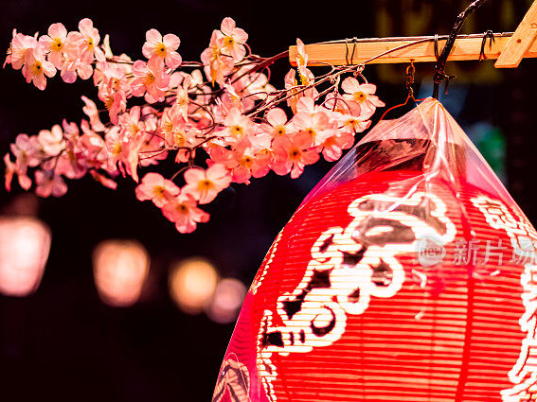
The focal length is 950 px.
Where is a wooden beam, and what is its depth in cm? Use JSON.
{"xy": [459, 50], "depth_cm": 132.3}
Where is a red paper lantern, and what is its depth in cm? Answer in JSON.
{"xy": [407, 324], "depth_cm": 110.1}
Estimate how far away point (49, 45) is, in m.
1.494
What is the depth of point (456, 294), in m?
1.104
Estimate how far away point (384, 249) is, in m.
1.125
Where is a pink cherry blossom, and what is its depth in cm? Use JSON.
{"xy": [181, 117], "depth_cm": 142.2}
